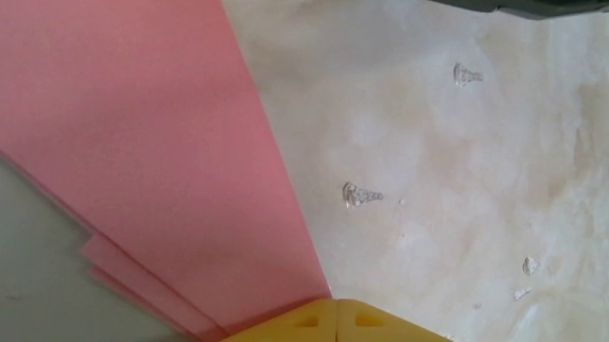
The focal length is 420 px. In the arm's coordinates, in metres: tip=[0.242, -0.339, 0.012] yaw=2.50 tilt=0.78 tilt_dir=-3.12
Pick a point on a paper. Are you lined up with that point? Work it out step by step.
Paper: at (133, 113)
Spot straight below the gripper: (329, 318)
Gap right in the picture ≈ -0.042 m
Gap up in the picture ≈ 0.043 m
Picture right, in the arm's axes = (cos(yaw), sin(yaw)) = (cos(2.50), sin(2.50)) = (-0.801, 0.598)
Picture up, in the arm's axes = (-sin(yaw), cos(yaw)) = (-0.598, -0.801)
Move = gap right × picture right + gap up × picture up = -0.042 × (-0.801, 0.598) + 0.043 × (-0.598, -0.801) = (0.008, -0.060) m
Target = tip + move = (0.242, -0.339) + (0.008, -0.060) = (0.250, -0.399) m
Distance to move = √(0.008² + (-0.060)²) = 0.061 m
Lined up (within 0.02 m)? 0.061 ≥ 0.02, so no
